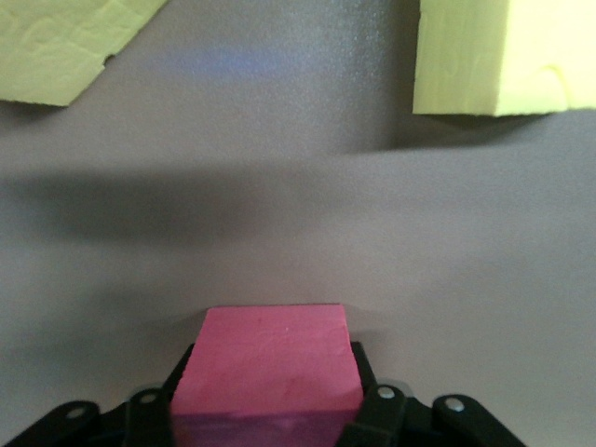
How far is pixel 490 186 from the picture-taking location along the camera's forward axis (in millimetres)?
147

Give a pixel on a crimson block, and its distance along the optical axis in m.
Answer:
(265,358), 0.130 m

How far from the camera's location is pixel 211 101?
5.40 inches

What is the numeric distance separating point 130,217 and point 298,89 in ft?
0.282

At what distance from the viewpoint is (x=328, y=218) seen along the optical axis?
150 mm

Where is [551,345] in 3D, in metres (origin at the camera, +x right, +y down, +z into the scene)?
(0.120, 0.057, 0.170)

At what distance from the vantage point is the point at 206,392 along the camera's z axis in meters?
0.115

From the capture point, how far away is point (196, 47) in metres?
0.132

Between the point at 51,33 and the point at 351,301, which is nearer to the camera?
the point at 51,33

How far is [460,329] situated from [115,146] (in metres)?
0.169

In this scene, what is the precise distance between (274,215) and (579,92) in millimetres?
104

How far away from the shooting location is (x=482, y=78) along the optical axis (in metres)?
0.089

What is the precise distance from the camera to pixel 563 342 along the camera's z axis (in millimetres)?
169

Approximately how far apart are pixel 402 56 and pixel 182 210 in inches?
4.14

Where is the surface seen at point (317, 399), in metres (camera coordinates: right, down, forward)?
(0.005, 0.054, 0.112)

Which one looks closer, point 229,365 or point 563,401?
point 229,365

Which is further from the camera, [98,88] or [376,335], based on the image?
[376,335]

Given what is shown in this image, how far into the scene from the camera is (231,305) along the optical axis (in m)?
0.162
